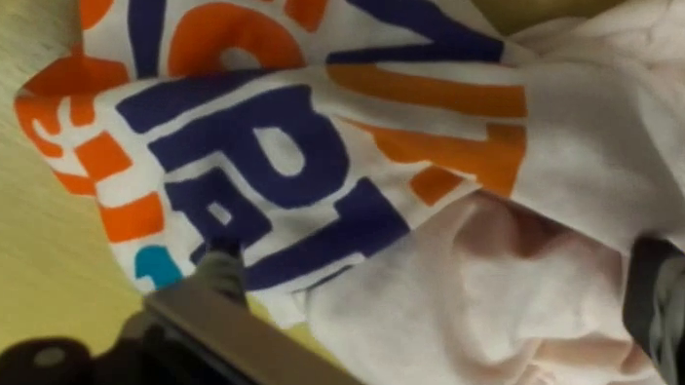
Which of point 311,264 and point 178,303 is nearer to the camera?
point 178,303

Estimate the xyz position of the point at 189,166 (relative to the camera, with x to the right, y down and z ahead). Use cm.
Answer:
(-3.9, -0.7, 18.1)

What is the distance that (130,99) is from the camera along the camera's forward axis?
17.8cm

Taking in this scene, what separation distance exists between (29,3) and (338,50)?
0.339 feet

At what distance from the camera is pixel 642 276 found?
0.159 metres

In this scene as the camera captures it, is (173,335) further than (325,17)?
No

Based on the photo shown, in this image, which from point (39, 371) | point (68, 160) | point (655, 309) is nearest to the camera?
point (39, 371)

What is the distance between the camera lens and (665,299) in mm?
150

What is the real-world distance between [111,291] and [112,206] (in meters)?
0.111

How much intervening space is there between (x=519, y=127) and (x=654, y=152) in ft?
0.104

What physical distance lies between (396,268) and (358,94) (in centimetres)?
4.6

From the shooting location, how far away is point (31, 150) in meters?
0.250

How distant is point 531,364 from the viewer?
0.191 m

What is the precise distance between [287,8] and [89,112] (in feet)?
0.193

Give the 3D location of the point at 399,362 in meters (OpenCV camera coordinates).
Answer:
(0.014, 0.043, 0.186)

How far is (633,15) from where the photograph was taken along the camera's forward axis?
199 millimetres

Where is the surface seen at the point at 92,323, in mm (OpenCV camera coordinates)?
(-110, 57, 311)

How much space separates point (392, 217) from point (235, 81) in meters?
0.051

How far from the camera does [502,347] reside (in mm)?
185

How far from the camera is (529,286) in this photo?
179 mm

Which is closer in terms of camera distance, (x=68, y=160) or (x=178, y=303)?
(x=178, y=303)

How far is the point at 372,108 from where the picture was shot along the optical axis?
0.166 meters

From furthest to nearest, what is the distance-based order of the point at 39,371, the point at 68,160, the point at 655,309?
1. the point at 68,160
2. the point at 655,309
3. the point at 39,371
